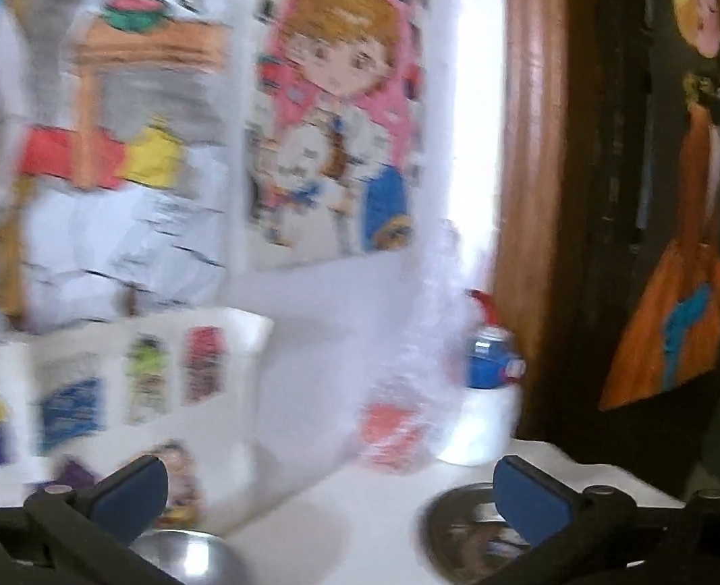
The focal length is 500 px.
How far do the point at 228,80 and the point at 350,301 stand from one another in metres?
0.247

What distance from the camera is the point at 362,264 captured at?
0.524 m

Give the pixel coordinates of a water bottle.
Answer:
(486,401)

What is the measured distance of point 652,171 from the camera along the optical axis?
788 millimetres

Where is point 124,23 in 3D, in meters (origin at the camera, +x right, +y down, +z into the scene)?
(-0.162, -0.197, 0.296)

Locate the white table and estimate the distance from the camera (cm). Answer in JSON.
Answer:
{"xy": [324, 521], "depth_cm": 45.1}

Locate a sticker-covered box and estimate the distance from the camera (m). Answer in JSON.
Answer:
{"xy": [68, 413], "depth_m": 0.290}

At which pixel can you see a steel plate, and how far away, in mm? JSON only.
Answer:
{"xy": [459, 538], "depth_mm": 387}

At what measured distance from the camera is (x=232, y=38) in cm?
37.2

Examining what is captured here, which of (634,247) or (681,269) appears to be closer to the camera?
(634,247)

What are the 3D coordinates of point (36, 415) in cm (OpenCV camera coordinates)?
(-20.7, 7.5, 27.0)

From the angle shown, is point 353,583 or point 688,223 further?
point 688,223

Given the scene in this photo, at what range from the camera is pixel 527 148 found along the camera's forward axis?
580 millimetres

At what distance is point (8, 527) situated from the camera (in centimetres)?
7.0

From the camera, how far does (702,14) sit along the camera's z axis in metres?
0.726

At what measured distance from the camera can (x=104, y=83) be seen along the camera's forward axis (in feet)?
0.963

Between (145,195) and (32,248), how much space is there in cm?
9.1

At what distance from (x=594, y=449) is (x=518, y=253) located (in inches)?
17.35

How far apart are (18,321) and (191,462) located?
180 millimetres

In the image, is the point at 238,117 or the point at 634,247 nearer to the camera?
the point at 238,117

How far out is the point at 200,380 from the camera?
1.234 ft
